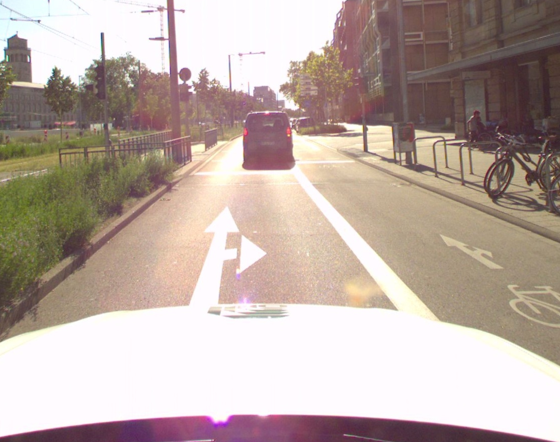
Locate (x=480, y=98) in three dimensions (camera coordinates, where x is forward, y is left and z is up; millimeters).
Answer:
(23216, -9427, 5747)

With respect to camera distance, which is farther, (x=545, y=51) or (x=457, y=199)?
(x=545, y=51)

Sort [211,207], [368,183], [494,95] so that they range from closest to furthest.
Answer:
[211,207]
[368,183]
[494,95]

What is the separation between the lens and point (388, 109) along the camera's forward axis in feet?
188

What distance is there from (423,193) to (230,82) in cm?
5366

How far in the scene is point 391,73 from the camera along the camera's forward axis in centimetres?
5178

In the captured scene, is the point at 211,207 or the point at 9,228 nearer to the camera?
the point at 9,228

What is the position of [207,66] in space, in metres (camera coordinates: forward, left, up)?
(35.32, 5.59, 11.46)

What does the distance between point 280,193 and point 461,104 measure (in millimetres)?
16853

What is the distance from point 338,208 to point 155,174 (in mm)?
4604

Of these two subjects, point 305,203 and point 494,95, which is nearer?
point 305,203

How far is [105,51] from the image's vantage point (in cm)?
1470

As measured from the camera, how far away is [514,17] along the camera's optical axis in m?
18.8

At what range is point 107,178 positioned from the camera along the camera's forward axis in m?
8.87

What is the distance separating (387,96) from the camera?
57.1 meters

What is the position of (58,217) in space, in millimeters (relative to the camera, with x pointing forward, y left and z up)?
(5539, 2566, 35)

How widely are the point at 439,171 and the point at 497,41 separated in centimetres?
1060

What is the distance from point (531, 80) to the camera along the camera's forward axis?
2354cm

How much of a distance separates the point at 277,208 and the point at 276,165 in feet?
24.2

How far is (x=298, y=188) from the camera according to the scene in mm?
11098

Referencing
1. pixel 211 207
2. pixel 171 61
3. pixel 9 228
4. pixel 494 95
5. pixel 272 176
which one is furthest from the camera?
pixel 494 95

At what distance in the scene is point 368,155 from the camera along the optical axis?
1855cm

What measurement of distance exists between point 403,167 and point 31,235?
38.0 ft
